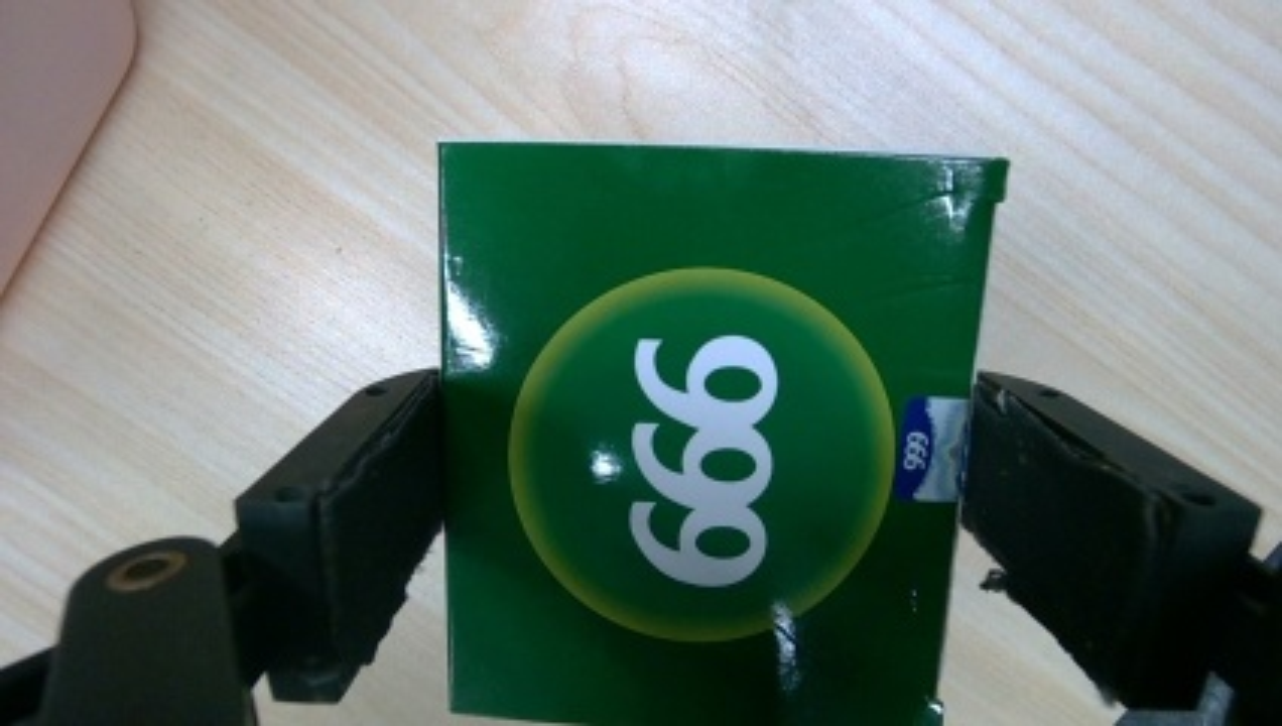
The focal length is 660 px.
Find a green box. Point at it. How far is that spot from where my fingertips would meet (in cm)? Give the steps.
Where the fingertips would meet: at (692, 400), depth ≈ 11.2 cm
Green box: at (715, 300), depth ≈ 8.3 cm
Forward = object depth − fingertip depth = 8.3 − 11.2 = -2.9 cm
Right of the fingertips ≈ 0.1 cm
Down from the fingertips ≈ -1.4 cm
Straight-line distance = √(forward² + right² + down²) = √((-2.9)² + 0.1² + (-1.4)²) = 3.2 cm
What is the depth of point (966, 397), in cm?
8.6
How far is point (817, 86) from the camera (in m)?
0.157
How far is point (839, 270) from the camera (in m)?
0.082
